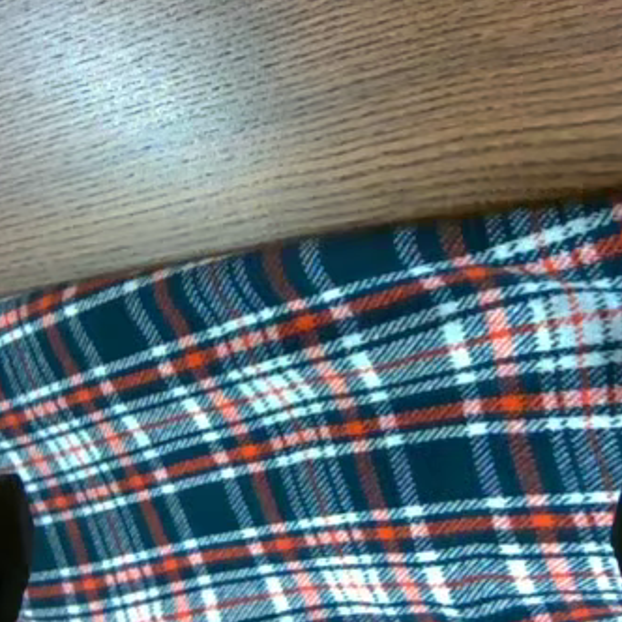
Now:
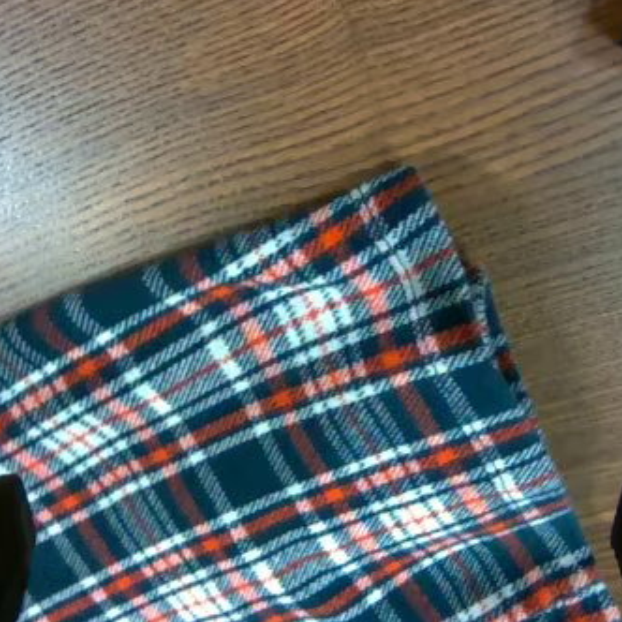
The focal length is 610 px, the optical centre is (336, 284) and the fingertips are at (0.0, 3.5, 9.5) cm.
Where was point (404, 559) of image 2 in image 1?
[598, 609]
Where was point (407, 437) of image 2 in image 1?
out of view
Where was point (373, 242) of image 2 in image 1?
out of view
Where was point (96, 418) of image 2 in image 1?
[299, 375]
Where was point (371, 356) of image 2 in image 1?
out of view
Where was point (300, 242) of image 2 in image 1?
[595, 235]
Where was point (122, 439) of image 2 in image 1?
[319, 402]
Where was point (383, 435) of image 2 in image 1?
out of view
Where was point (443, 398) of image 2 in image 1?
out of view
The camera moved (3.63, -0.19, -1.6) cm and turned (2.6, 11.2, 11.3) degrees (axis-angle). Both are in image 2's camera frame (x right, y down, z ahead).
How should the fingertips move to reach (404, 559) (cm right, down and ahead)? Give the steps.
In image 1: (598, 609)
Lens distortion: small
Without the rotation = (598, 609) rotated by (-2.6, -11.2, -11.3) degrees = (528, 577)
Parallax in x = 528 - 404 = 124 px
Pixels from centre = 528 - 336 = 192 px
Depth = (focal length · move right - pixels from centre · move ahead) / parallax = (610 · 3.63 - 192 · (-1.6)) / 124 = (2214.3 - (-307.2)) / 124 = 2521.5 / 124 = 20.3 cm
Right of the camera = (x - centre x) · depth / focal length = (404 - 336) · 20.3 / 610 = 2.3 cm
Down from the camera = (y - centre y) · depth / focal length = (559 - 284) · 20.3 / 610 = 9.2 cm
From the fingertips = (right, down, depth) - fingertips = (2.3, 9.2, 20.3) - (0.0, 3.5, 9.5) = (2.3, 5.7, 10.8) cm
Is that point where the fingertips would close? no
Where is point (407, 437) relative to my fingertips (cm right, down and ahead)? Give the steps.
In image 1: out of view, so can't triangulate
Depth by eye ≈ 17.3 cm
Right of the camera = (x - centre x) · depth / focal length = (407 - 336) · 17.3 / 610 = 2.0 cm
Down from the camera = (y - centre y) · depth / focal length = (437 - 284) · 17.3 / 610 = 4.3 cm
From the fingertips = (right, down, depth) - fingertips = (2.0, 4.3, 17.3) - (0.0, 3.5, 9.5) = (2.0, 0.8, 7.8) cm
Is that point where the fingertips would close? no
